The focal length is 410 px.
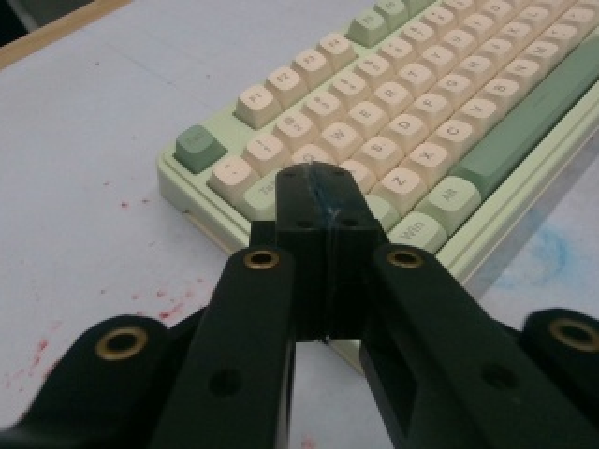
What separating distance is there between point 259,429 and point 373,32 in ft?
0.744

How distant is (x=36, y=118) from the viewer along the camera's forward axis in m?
0.285

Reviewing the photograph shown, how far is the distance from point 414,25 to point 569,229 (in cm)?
13.2

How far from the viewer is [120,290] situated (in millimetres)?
187

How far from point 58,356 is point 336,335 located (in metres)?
0.140

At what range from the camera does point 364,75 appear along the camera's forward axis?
0.678ft

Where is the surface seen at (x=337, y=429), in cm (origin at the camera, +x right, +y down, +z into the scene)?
(1.3, 7.1, 14.1)

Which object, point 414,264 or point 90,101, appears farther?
point 90,101

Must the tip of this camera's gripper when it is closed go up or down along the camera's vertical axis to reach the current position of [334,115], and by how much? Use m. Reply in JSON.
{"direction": "up", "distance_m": 0.047}

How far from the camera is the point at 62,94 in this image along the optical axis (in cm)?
30.0

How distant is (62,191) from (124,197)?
42 millimetres

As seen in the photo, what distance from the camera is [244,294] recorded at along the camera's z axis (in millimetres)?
69

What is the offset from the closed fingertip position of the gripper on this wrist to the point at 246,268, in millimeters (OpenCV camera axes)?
(-12, 13, -31)

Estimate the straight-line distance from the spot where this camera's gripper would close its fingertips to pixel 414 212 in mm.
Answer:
69

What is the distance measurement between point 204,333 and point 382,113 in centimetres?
15.8

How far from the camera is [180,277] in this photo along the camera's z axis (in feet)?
0.616

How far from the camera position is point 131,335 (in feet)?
0.209

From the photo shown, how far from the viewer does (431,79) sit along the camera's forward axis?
204 mm

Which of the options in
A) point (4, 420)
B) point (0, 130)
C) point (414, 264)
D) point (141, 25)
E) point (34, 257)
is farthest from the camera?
point (141, 25)

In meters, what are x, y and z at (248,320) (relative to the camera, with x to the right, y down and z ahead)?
(-0.008, 0.015, 0.063)

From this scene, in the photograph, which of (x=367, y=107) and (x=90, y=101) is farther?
(x=90, y=101)

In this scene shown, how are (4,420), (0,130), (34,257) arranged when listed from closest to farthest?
(4,420)
(34,257)
(0,130)

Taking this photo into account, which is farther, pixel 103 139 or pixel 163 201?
pixel 103 139

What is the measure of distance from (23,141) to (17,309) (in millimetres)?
139

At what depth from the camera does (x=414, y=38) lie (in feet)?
0.716

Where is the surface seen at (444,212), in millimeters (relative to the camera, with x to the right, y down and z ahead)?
(55, -5, 156)

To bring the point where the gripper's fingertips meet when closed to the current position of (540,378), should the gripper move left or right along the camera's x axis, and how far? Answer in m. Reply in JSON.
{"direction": "right", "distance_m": 0.029}
